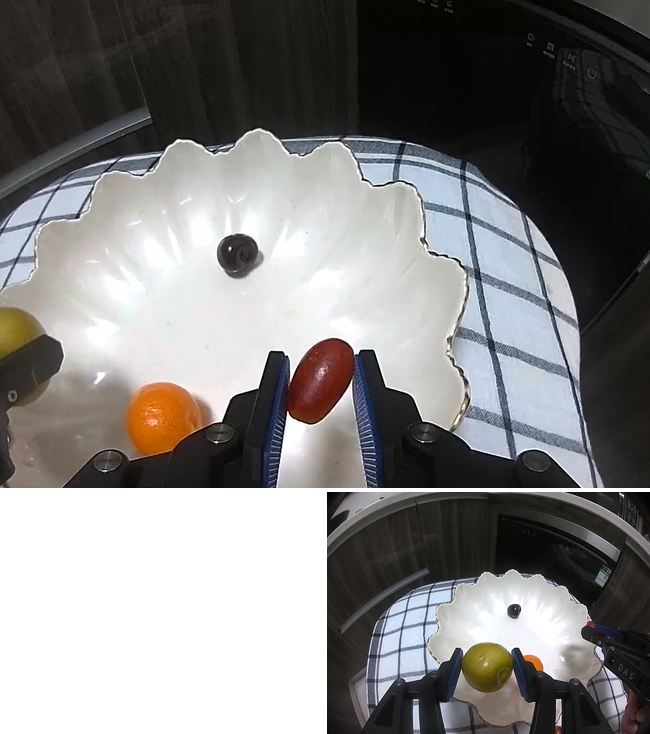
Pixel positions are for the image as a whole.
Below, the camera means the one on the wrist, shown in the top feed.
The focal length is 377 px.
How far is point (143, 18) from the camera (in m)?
0.46
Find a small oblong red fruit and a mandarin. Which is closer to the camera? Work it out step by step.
Small oblong red fruit: pixel (321, 380), depth ~ 11.2 cm
Mandarin: pixel (163, 417), depth ~ 16.1 cm
Depths: 11.2 < 16.1
Closer to the camera: small oblong red fruit
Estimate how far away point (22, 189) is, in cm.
52.7
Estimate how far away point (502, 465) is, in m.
0.07
